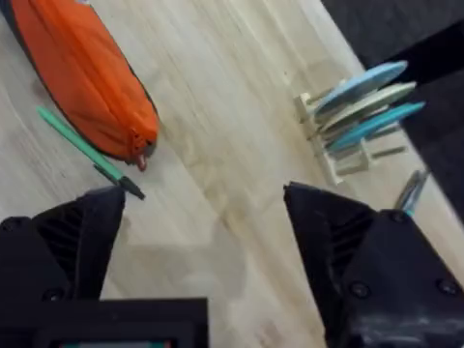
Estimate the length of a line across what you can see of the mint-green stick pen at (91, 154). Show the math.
Actual size ≈ 14.4 cm
Opposite edges: (37, 108), (142, 198)
Size in the image = √((142 − 37)² + (198 − 108)²) = 138 px
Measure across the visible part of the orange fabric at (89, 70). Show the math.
Actual size ≈ 7.8 cm
Opposite edges: (51, 93), (121, 53)
Size in the image = √((121 − 51)² + (93 − 53)²) = 81 px
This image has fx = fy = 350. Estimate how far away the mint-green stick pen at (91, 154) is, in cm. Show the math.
Depth = focal length × actual size / size in the image = 350 × 14.4 / 138 = 36.5 cm
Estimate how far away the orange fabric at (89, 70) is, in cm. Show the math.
Depth = focal length × actual size / size in the image = 350 × 7.8 / 81 = 33.7 cm
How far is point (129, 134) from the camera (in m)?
0.327
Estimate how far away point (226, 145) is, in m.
0.436
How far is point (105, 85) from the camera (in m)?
0.309
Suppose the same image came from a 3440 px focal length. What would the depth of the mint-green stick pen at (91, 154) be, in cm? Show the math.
Depth = focal length × actual size / size in the image = 3440 × 14.4 / 138 = 359.0 cm
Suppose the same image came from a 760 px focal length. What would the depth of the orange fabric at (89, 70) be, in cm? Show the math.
Depth = focal length × actual size / size in the image = 760 × 7.8 / 81 = 73.2 cm
